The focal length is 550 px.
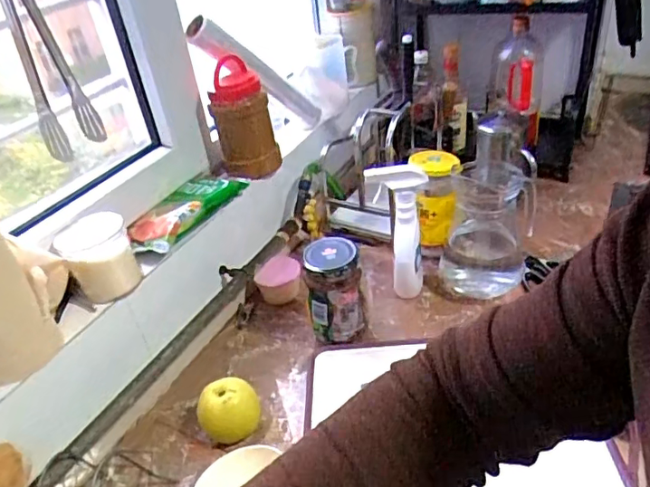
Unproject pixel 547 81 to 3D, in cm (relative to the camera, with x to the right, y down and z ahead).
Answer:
(46.7, -34.2, 115.1)

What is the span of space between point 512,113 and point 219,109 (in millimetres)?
583

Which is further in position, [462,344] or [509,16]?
[509,16]

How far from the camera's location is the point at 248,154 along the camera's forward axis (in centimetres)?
91.8

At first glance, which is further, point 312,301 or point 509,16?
point 509,16

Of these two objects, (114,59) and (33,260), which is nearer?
(33,260)

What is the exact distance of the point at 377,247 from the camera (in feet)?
3.384

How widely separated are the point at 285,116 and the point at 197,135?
0.660 ft

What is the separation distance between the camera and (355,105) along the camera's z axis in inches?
44.58

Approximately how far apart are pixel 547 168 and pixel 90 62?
0.868 meters

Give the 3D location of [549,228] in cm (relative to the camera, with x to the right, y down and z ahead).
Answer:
(40.4, -2.7, 98.2)

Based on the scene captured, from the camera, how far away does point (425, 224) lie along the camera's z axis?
92.3 centimetres

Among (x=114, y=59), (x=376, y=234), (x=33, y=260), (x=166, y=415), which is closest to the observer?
(x=33, y=260)

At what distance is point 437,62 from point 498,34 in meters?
0.122

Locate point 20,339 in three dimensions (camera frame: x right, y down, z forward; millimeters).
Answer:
(-338, 107, 607)

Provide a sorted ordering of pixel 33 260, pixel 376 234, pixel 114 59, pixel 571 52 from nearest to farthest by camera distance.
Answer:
1. pixel 33 260
2. pixel 114 59
3. pixel 376 234
4. pixel 571 52

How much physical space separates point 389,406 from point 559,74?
42.61 inches

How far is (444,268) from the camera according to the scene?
36.87 inches

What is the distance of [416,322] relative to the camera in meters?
0.856

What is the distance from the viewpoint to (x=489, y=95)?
45.50 inches

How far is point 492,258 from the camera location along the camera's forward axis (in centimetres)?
87.7

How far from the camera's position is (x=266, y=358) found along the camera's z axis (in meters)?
0.833

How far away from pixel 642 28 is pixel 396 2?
53.1 centimetres
